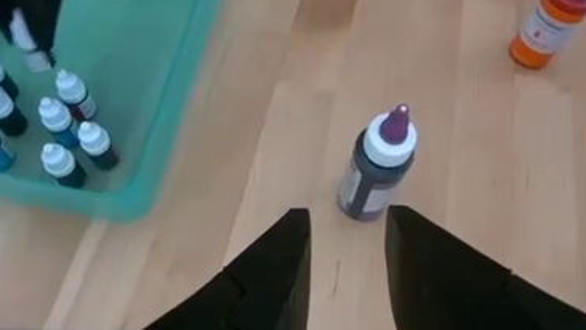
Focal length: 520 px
To tow the purple-capped bottle at pixel (385, 141) toward the nearer side edge of the picture, do you pull it right?
yes
Pulling the purple-capped bottle at pixel (385, 141) to centre it in the picture: is the leading edge its left or right side?
left
